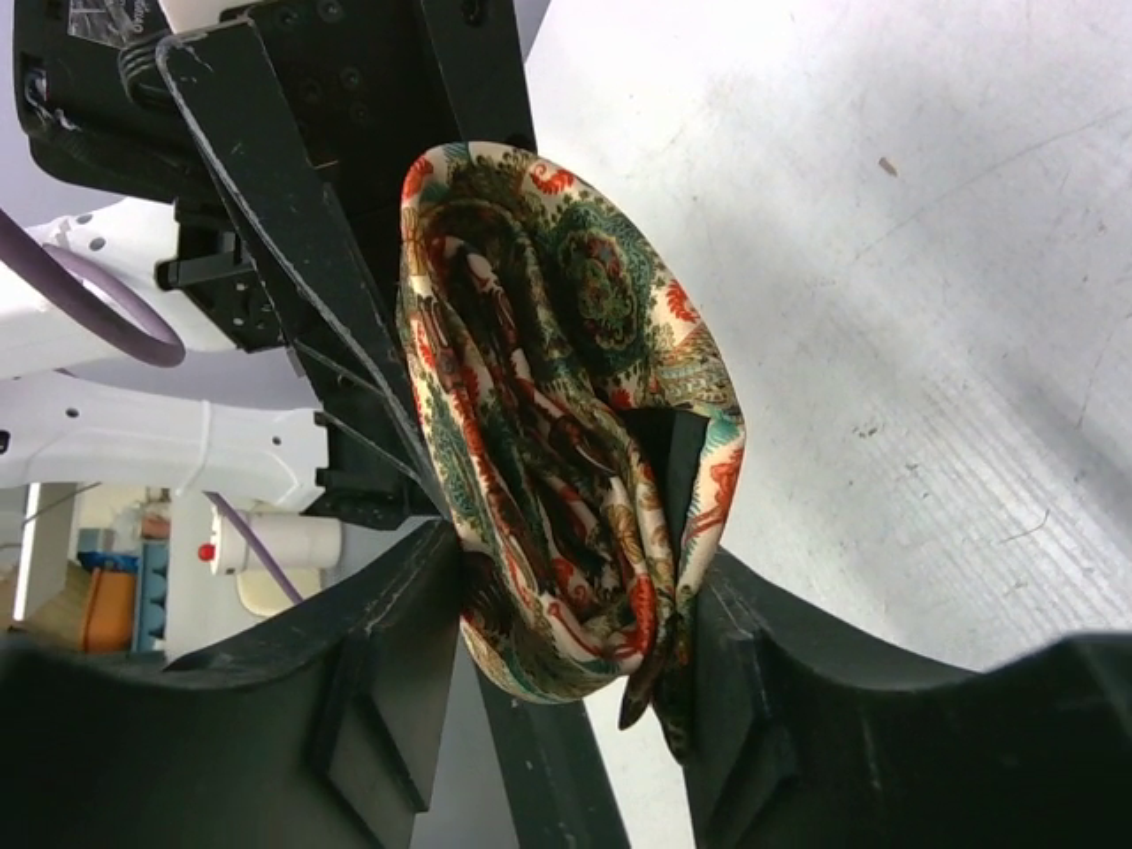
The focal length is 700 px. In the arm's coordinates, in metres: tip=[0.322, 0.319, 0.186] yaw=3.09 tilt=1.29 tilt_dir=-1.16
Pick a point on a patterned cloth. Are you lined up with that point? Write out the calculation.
Patterned cloth: pixel (543, 319)
Where the gripper would land if it went straight down: (976, 520)
Error right in the image ~ 0.020 m (as if seen from straight overhead; perspective puts the point's pixel left of the landing spot)
Error up in the image ~ 0.034 m
Image right, in the arm's axes = (cos(yaw), sin(yaw)) = (cos(3.09), sin(3.09)) = (-0.999, 0.052)
Image up, in the arm's axes = (-sin(yaw), cos(yaw)) = (-0.052, -0.999)
Move = error right * image right + error up * image up = 0.020 * (-0.999, 0.052) + 0.034 * (-0.052, -0.999) = (-0.022, -0.033) m
Target = tip + move = (0.322, 0.319) + (-0.022, -0.033) = (0.300, 0.286) m
Distance to move = sqrt((-0.022)**2 + (-0.033)**2) = 0.040 m
Lined up (within 0.02 m)? 0.040 >= 0.02, so no
